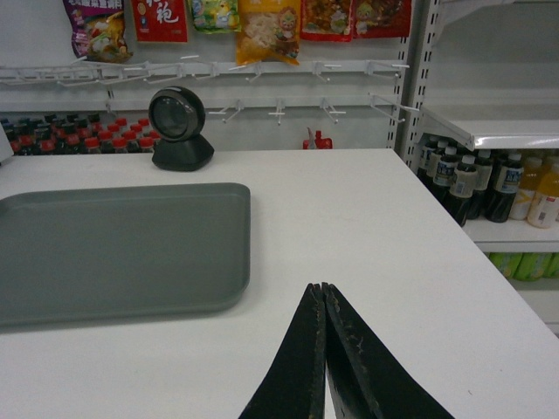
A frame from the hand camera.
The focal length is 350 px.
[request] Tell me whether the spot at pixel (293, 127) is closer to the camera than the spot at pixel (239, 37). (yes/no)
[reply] no
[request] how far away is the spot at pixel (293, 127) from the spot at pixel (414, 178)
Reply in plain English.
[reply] Straight line: 618 mm.
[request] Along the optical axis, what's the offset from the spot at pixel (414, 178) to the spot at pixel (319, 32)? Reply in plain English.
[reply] Looks like 380 mm.
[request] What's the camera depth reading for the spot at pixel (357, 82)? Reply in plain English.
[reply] It's about 1062 mm away.
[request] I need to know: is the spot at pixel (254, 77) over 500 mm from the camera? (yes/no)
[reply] yes
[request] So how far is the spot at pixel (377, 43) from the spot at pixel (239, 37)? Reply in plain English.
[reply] That's roughly 394 mm.
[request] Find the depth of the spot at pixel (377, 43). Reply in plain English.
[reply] About 1010 mm from the camera.
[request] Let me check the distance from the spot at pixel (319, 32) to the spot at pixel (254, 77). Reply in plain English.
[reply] I'd say 219 mm.
